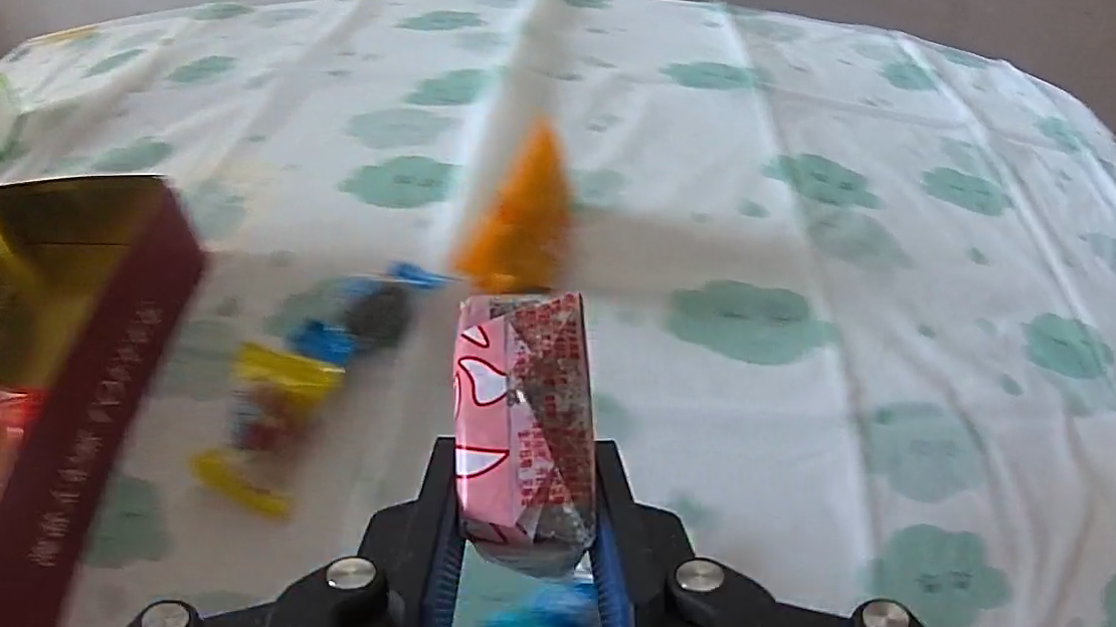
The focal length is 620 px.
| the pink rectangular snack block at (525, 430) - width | 0.024 metres |
